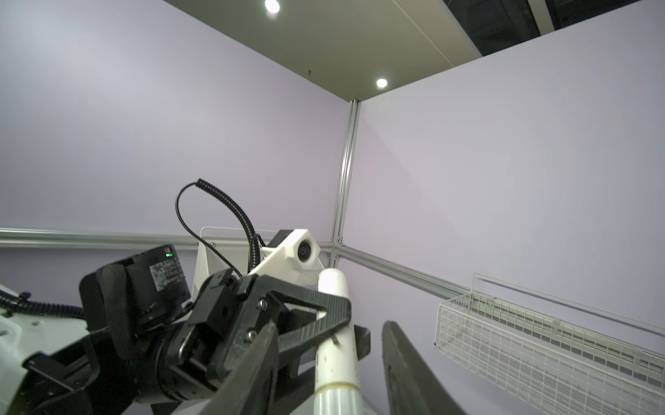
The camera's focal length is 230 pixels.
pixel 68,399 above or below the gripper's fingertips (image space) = below
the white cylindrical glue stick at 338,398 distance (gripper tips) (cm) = 4
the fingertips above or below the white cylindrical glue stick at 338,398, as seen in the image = above
